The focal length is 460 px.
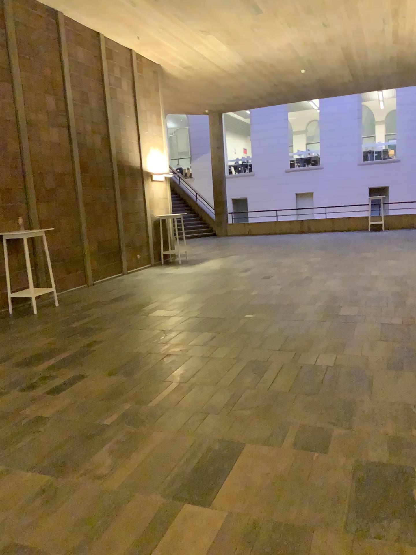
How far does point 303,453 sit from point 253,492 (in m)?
0.44

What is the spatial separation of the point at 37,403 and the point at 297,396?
1919 mm

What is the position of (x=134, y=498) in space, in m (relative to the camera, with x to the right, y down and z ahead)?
(-0.36, 1.11, 2.26)

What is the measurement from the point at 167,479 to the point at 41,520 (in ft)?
2.04

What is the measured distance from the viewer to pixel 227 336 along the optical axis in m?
4.79

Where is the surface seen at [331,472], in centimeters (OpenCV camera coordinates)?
(64, 103, 236)

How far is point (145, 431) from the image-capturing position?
9.56 feet

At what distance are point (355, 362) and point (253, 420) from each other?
129 cm

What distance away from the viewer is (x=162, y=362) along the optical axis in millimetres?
4160

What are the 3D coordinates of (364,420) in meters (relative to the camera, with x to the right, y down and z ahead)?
(0.97, 0.93, 2.86)

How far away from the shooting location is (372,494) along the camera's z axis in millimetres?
2178

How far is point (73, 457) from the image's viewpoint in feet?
8.71

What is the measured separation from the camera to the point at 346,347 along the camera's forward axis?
13.8ft

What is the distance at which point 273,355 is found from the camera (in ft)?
13.6

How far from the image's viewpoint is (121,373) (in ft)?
13.0

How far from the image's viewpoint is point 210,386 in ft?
11.7
